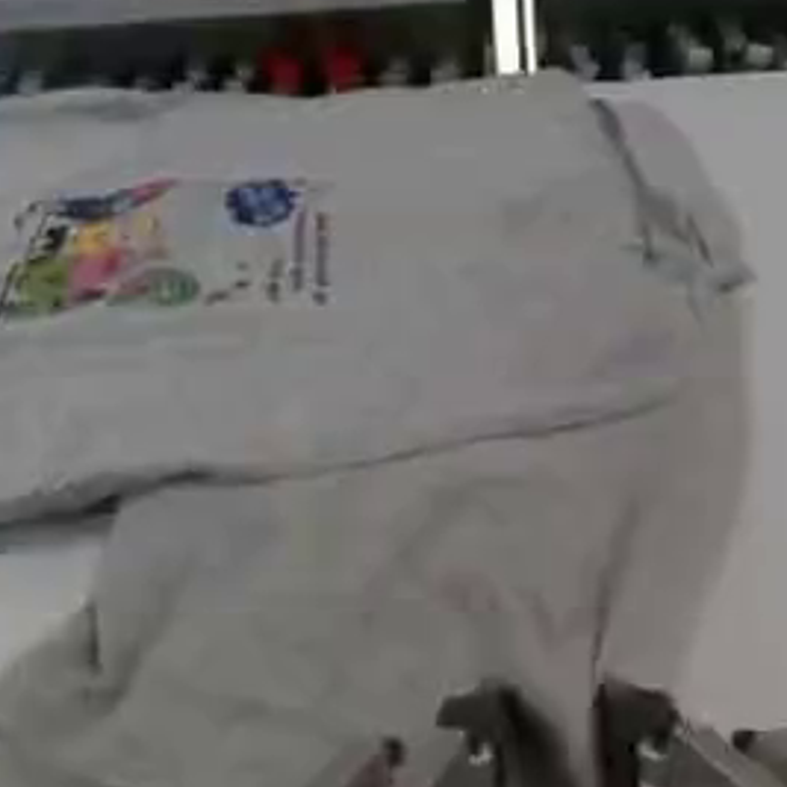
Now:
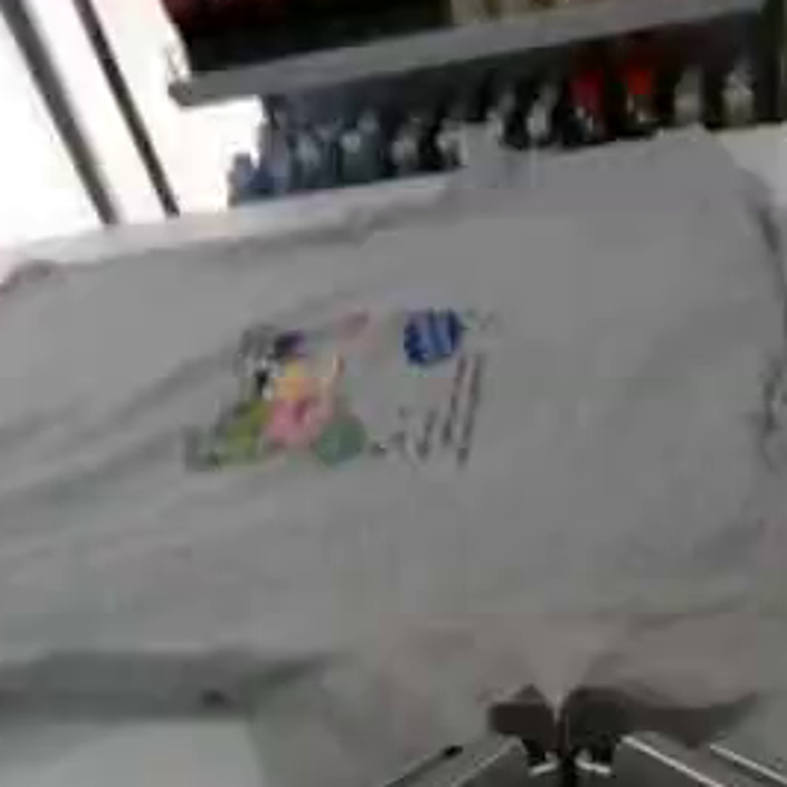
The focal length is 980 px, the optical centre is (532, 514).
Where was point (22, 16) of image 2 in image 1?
out of view
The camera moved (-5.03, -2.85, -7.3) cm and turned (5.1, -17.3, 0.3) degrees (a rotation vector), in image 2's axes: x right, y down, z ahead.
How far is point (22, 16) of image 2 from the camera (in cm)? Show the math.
Match in image 1: out of view, so can't triangulate
Depth by eye ≈ 207.5 cm
